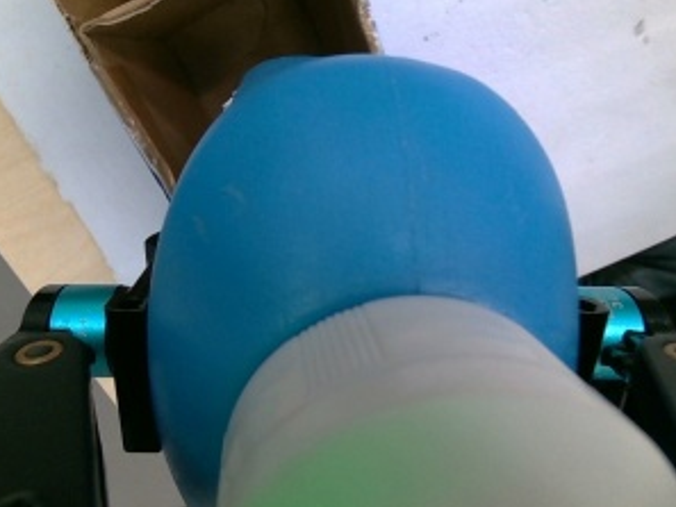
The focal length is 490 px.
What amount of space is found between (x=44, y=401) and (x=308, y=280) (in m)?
0.043

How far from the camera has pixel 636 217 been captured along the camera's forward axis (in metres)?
0.395

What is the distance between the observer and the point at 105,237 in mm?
347

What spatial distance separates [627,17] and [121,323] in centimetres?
38.3

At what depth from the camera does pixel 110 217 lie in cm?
34.2

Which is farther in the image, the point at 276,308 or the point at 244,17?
the point at 244,17

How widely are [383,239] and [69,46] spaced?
0.320m

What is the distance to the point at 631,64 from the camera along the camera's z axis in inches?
13.99

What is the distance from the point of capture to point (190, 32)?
1.018 feet

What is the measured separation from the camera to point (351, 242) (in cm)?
7.7

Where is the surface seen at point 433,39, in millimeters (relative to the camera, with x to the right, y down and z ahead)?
(63, -143, 334)

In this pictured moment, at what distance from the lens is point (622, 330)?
105mm

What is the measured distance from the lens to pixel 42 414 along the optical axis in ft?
0.216

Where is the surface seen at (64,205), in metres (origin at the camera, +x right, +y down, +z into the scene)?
(-0.197, -0.034, 0.336)

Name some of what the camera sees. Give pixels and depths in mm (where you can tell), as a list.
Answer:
- blue bottle (363, 226): 78 mm
- pale cap (444, 430)

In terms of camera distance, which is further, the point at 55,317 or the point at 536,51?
the point at 536,51

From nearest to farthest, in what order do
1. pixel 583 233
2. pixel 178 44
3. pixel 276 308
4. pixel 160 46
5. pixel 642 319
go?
pixel 276 308 → pixel 642 319 → pixel 160 46 → pixel 178 44 → pixel 583 233

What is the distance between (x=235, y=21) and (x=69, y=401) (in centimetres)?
29.9
